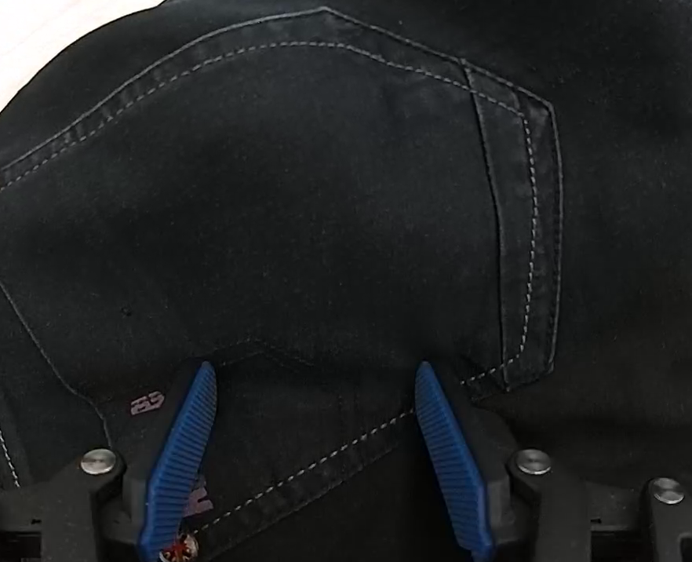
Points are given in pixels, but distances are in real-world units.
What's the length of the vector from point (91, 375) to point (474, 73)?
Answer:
5.2 in
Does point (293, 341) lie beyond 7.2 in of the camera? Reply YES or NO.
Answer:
NO
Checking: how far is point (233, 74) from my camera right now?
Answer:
4.4 in
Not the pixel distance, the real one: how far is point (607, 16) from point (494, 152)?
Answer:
2.3 in
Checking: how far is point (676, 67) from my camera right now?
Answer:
4.4 in
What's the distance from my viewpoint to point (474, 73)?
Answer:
4.8 in
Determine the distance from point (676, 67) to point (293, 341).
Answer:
5.4 in
